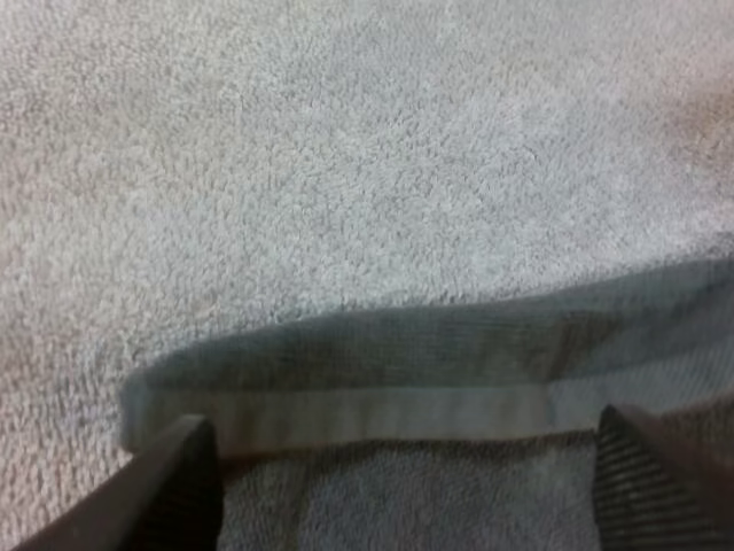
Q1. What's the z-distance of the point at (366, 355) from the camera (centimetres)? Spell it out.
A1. Twenty-two centimetres

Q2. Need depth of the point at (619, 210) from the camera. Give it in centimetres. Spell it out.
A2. Twenty-eight centimetres

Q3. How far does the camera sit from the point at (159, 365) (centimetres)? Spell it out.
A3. Twenty centimetres

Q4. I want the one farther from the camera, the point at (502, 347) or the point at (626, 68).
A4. The point at (626, 68)

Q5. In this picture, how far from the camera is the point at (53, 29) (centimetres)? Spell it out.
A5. Twenty centimetres

